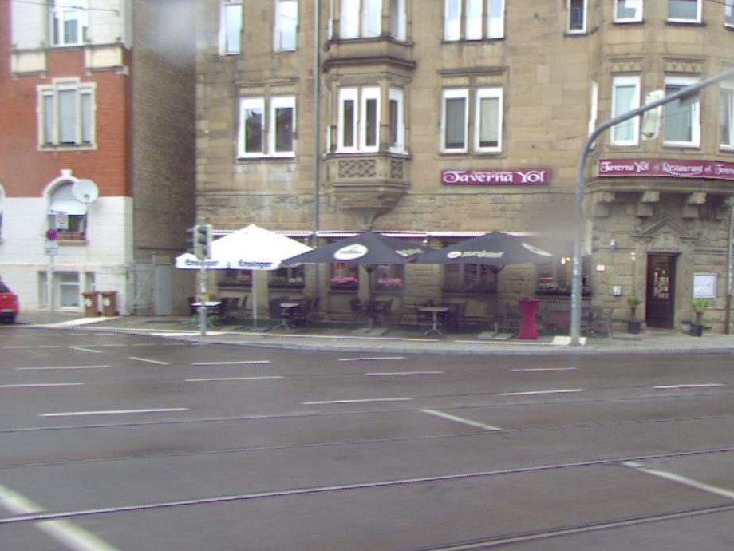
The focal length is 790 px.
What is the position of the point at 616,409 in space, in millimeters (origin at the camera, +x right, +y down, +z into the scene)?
(3140, 1610, 9670)

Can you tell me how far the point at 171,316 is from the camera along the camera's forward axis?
27.1 m

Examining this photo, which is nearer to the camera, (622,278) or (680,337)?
(680,337)

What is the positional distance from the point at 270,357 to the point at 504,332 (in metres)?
9.52

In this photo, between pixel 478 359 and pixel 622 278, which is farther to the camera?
pixel 622 278

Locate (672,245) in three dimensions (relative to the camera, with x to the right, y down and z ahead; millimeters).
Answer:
(9507, -898, 23999)

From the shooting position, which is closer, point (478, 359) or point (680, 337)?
point (478, 359)

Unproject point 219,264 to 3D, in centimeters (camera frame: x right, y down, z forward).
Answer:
(-530, -35, 2878)

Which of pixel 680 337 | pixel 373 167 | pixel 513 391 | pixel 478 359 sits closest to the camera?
pixel 513 391

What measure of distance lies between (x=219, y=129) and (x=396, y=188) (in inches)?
273

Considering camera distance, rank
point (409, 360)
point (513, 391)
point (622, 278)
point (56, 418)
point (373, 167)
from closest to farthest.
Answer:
point (56, 418) → point (513, 391) → point (409, 360) → point (622, 278) → point (373, 167)

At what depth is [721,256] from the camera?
2486 cm

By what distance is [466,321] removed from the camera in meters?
25.2

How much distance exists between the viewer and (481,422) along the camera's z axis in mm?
8402

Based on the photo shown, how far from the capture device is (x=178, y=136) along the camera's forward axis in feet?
109

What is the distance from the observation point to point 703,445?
7547 mm

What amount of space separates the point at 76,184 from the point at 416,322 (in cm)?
1371

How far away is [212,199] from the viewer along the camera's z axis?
28.5 metres

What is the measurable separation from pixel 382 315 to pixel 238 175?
729 centimetres

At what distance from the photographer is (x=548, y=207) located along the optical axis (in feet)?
81.4

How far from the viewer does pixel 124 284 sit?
29736 mm

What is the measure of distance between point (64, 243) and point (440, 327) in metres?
15.5

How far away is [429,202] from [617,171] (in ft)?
20.0
